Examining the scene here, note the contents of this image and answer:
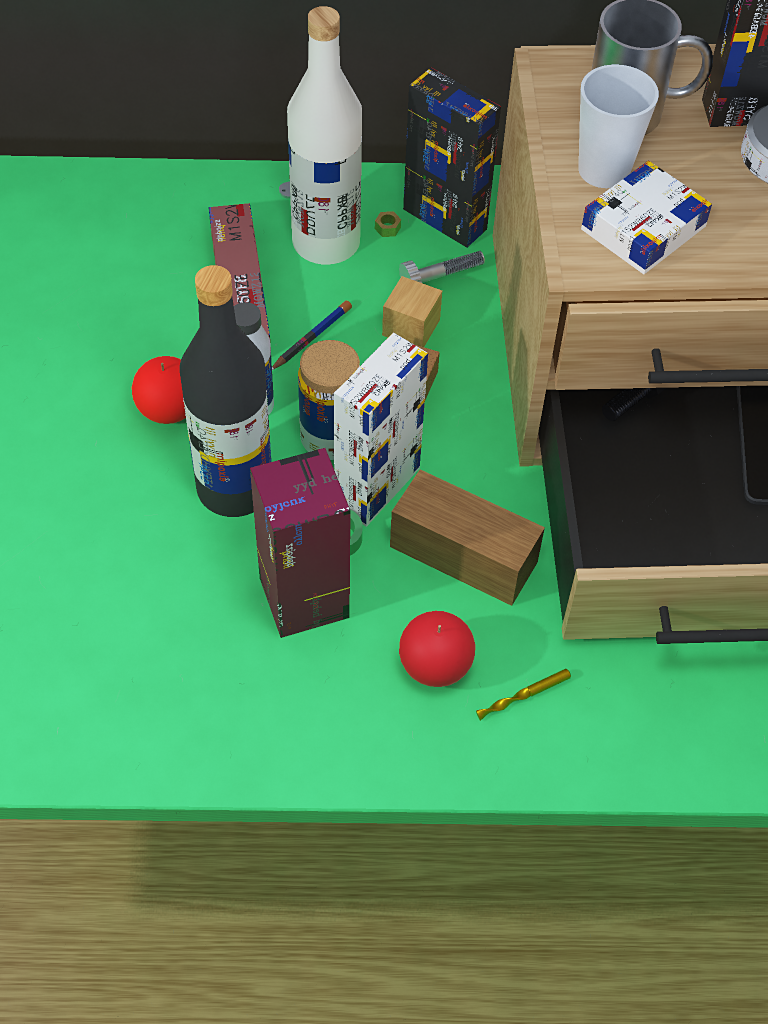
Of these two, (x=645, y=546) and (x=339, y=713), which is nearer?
(x=339, y=713)

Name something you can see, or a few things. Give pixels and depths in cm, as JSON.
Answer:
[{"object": "bottle", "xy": [224, 400], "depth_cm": 131.9}]

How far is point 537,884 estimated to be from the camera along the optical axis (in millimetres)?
2094

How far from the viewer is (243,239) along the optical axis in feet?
5.338

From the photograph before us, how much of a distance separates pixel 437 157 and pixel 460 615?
0.512 metres

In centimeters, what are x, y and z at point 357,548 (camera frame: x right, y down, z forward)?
(-2.6, 3.5, 145.3)

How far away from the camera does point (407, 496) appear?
1416 millimetres

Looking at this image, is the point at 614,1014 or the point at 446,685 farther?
the point at 614,1014

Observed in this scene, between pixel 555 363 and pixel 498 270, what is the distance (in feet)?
0.893

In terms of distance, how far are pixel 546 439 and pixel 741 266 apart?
0.853ft

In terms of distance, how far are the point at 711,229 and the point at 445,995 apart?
1135 millimetres

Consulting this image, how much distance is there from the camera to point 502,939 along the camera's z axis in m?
2.051

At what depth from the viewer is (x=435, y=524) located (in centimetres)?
139.9

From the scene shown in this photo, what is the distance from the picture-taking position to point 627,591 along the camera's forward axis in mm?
1321

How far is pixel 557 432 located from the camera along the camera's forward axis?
4.637 feet

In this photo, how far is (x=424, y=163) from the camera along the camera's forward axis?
1628 millimetres

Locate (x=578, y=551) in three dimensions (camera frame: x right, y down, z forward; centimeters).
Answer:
(17.3, 3.5, 134.1)

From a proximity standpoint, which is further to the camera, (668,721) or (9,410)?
(9,410)
